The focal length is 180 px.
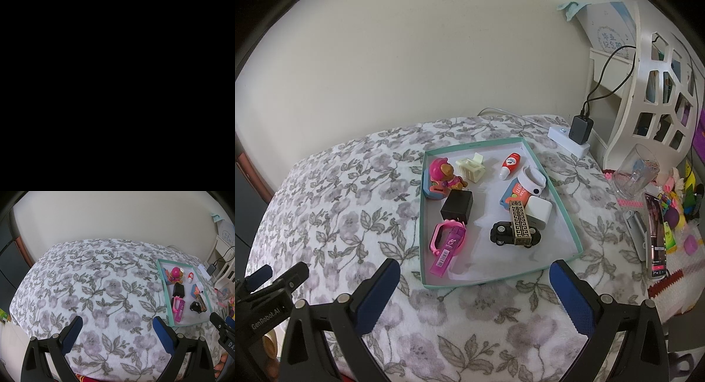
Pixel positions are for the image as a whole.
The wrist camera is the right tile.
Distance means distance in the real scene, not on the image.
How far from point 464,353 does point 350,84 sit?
2.606 feet

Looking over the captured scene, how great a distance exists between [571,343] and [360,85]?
85.1cm

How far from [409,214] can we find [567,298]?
30.0 centimetres

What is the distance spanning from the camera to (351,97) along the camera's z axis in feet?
1.506

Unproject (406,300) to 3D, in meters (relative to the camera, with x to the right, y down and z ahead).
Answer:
(-0.100, 0.139, 0.227)

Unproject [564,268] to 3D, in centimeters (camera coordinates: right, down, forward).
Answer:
(5.2, 3.5, 9.0)

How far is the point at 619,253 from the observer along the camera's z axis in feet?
0.761

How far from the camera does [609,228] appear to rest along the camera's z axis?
0.866ft

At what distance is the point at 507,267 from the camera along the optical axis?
24.7cm

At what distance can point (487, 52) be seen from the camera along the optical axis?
1.280 ft

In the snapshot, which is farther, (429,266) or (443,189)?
(443,189)

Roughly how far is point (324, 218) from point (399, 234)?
244mm

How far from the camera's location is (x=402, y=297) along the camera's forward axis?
0.231 m

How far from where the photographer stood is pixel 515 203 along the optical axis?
0.270 m

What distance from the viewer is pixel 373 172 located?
41.2 cm

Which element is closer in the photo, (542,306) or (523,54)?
(542,306)
